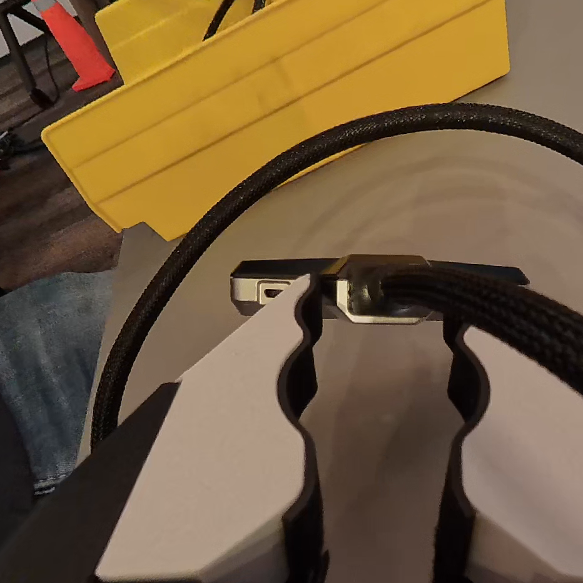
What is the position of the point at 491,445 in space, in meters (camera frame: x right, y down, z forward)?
(0.033, 0.025, 0.074)

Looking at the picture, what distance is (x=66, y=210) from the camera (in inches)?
98.21

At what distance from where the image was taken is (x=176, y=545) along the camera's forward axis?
0.067 meters

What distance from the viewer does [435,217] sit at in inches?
10.80

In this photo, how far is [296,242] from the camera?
32.1 cm

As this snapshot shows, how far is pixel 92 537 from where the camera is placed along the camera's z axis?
0.070m

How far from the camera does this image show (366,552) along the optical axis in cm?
17.8

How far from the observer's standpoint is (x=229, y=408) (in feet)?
0.294

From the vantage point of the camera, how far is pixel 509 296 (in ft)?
0.226

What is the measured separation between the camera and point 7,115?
381.9cm

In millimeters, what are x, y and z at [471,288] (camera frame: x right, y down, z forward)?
(31, 0, 80)
